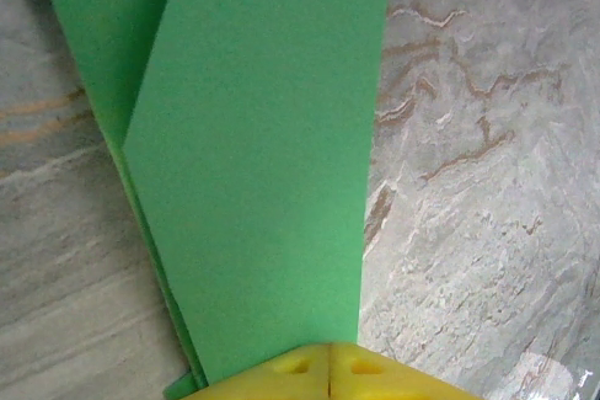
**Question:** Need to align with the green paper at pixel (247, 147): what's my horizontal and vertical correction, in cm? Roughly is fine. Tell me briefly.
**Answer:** That's 1cm left and 5cm up.

